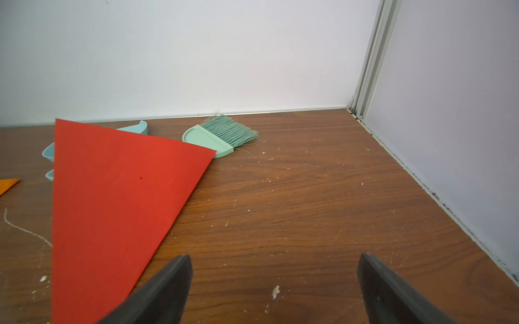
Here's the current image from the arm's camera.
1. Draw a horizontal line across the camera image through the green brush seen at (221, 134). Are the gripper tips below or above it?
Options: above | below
below
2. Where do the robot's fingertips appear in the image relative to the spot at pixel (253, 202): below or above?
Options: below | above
below
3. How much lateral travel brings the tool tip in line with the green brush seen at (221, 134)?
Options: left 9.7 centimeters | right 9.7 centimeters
left 9.7 centimeters
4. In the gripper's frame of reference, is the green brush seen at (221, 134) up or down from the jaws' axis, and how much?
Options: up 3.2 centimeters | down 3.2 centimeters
down 3.2 centimeters
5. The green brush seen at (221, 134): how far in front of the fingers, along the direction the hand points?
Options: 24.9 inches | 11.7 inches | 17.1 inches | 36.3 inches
11.7 inches
